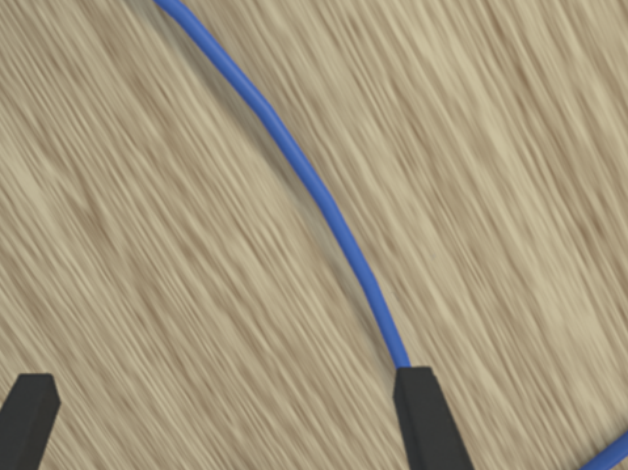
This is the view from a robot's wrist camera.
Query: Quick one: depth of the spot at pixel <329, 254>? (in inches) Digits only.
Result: 7.6
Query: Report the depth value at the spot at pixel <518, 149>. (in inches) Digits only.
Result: 6.9
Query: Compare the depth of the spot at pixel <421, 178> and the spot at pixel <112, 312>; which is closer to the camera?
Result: spot at pixel <421, 178>
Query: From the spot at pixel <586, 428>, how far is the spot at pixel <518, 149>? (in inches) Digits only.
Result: 3.5
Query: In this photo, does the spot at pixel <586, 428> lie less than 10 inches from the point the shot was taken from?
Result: Yep
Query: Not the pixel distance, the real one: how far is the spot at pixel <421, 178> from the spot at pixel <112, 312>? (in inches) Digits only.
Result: 4.6
